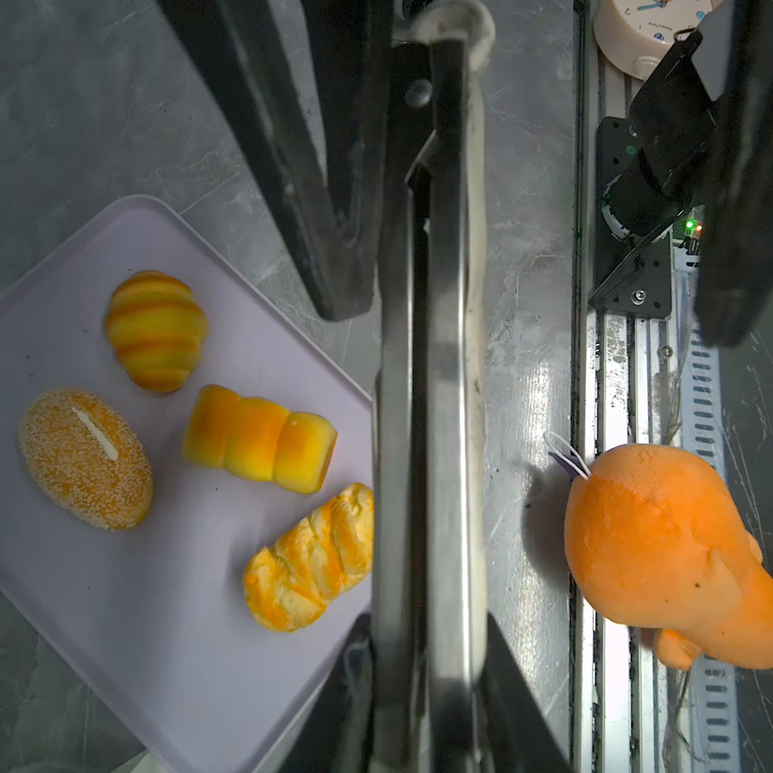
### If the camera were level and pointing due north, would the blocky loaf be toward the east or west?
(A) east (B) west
(B)

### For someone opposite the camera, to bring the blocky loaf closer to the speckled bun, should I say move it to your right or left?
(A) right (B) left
(A)

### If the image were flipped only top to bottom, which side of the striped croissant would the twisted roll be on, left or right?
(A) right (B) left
(A)

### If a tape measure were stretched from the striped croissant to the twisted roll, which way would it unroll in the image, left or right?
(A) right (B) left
(A)

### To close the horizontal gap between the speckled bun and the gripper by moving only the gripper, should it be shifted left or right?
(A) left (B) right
(A)

